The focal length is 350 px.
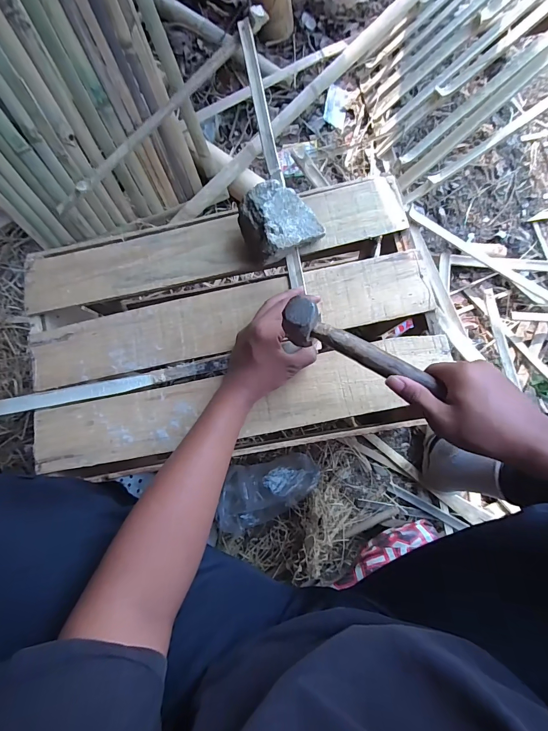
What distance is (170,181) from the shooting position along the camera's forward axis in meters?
0.799

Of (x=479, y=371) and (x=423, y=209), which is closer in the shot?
(x=479, y=371)

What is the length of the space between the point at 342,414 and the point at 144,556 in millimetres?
275

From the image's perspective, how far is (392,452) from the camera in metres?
0.763

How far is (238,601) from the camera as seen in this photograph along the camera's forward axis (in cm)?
40.1

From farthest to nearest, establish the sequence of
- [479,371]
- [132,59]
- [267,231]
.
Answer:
[132,59] > [267,231] > [479,371]

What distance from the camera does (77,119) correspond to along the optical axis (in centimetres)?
67.7

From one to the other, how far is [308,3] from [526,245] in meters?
0.836

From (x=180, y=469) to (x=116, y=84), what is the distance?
722 mm

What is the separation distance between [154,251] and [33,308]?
210 millimetres

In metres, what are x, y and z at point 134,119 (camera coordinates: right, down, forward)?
(-0.278, -0.489, 0.689)

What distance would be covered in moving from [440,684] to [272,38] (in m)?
1.269

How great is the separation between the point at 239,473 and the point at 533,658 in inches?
19.92

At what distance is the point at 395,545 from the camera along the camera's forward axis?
21.69 inches

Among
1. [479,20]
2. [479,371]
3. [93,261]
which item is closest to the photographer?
[479,371]

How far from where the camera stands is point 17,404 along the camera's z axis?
517 millimetres

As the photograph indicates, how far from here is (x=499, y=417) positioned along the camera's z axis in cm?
29.9

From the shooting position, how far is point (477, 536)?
17.60 inches

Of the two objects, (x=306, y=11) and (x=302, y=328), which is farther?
(x=306, y=11)

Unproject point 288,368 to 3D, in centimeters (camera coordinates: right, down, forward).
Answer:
(1.9, 0.3, 44.4)

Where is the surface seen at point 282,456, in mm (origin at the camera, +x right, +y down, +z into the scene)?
(19, 205, 777)

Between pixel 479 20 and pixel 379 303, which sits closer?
pixel 379 303

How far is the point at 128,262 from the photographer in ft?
1.767
